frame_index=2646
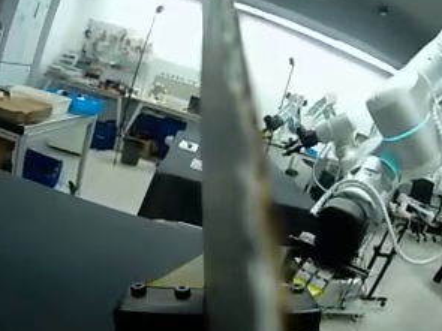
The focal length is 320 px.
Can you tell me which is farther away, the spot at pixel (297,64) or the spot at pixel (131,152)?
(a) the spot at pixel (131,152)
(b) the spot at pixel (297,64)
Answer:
b
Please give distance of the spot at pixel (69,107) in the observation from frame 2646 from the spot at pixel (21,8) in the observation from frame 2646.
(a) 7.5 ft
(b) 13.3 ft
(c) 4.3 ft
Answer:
a
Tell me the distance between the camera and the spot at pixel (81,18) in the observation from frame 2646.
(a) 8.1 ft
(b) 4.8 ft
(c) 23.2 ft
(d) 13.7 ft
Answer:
d
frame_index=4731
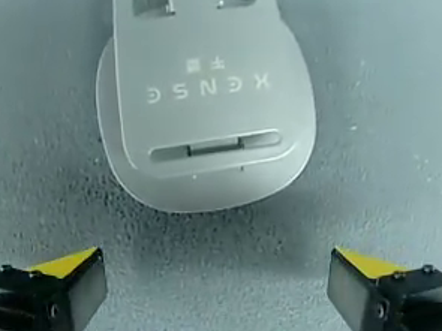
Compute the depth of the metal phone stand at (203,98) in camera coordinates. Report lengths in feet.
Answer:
0.3 ft
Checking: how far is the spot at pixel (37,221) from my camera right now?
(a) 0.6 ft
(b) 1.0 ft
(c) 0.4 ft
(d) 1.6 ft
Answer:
c
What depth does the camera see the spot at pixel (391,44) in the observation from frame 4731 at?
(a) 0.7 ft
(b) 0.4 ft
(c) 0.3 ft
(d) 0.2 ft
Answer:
b
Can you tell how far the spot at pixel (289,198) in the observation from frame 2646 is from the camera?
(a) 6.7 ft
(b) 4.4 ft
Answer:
b
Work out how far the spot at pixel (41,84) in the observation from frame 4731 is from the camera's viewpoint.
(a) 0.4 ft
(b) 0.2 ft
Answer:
a
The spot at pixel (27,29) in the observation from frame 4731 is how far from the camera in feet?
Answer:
0.4 ft
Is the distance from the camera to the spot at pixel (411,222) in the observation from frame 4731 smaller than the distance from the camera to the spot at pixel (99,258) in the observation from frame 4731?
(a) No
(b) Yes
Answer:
a
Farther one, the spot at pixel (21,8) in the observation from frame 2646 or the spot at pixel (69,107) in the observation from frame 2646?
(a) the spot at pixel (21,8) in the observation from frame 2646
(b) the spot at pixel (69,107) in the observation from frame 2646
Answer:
a
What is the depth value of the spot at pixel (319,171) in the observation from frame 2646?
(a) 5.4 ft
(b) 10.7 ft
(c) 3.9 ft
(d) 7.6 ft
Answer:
b
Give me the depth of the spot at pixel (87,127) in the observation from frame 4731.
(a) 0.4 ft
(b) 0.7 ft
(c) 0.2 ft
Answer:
a
